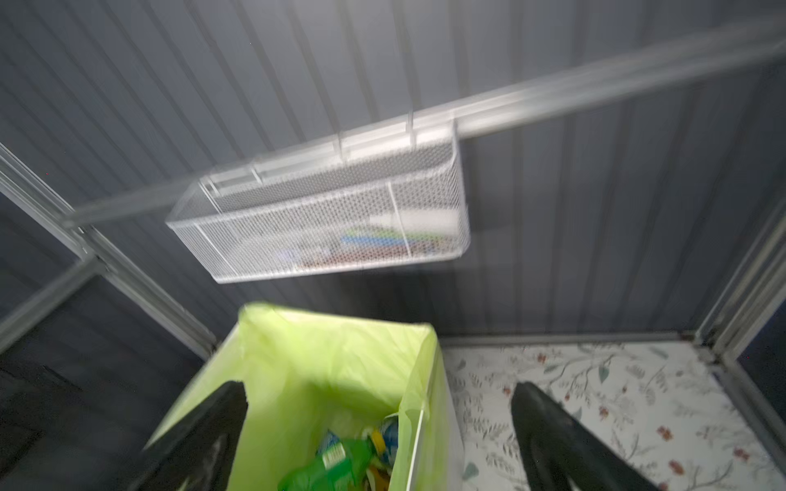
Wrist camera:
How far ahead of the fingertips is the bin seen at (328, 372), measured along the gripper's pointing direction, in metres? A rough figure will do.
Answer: 0.24 m forward.
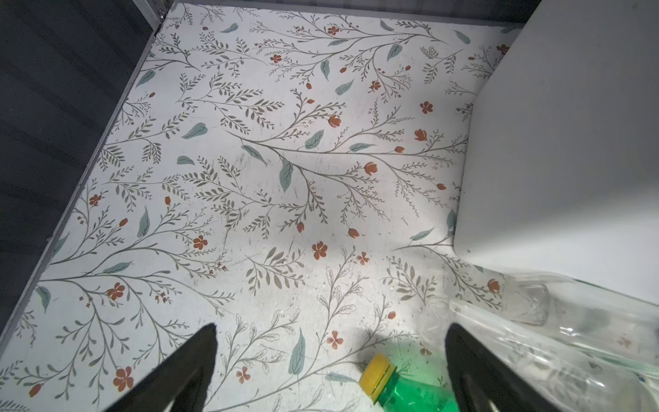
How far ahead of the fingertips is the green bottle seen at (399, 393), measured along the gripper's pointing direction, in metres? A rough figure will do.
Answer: 0.04 m forward.
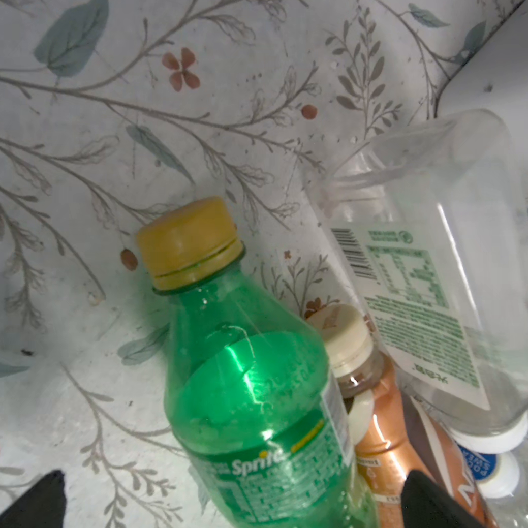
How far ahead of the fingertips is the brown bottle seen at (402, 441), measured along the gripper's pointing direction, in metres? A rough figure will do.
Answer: 0.05 m forward.
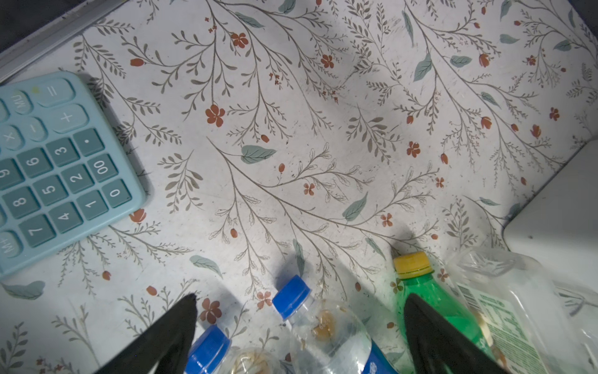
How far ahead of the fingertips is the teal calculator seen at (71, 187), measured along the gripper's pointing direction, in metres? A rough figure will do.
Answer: 0.08 m forward.
